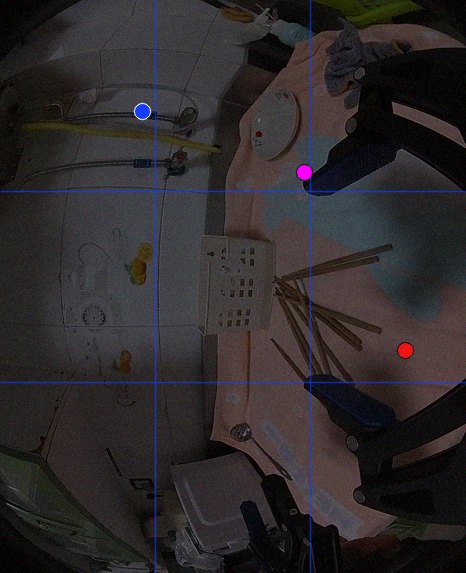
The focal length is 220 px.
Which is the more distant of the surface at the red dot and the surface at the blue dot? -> the surface at the blue dot
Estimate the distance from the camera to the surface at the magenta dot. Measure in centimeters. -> about 35.6cm
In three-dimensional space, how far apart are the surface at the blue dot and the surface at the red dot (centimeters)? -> about 66.7cm
